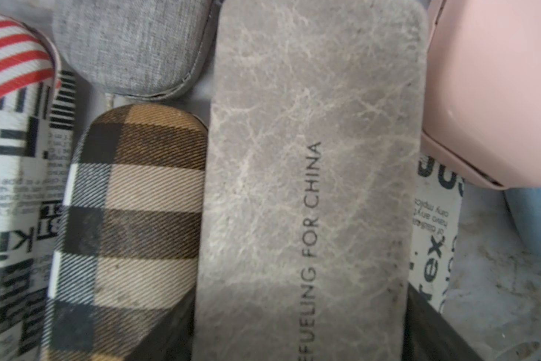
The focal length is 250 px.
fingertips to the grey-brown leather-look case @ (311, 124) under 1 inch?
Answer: no
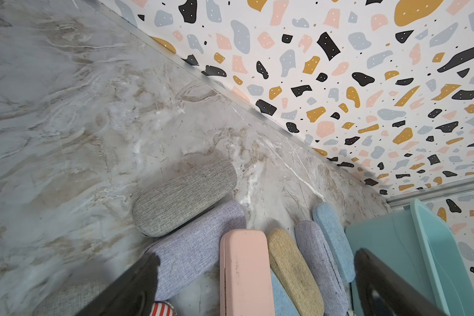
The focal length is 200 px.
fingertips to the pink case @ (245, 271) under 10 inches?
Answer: yes
